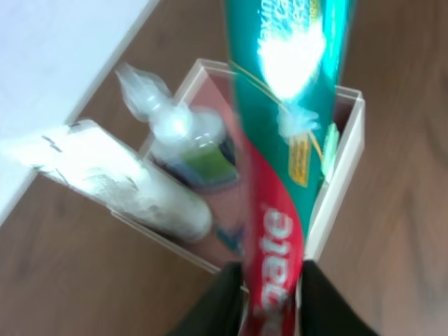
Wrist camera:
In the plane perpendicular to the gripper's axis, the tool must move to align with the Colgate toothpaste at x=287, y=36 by 0.6 cm to the right and 6.9 cm up.
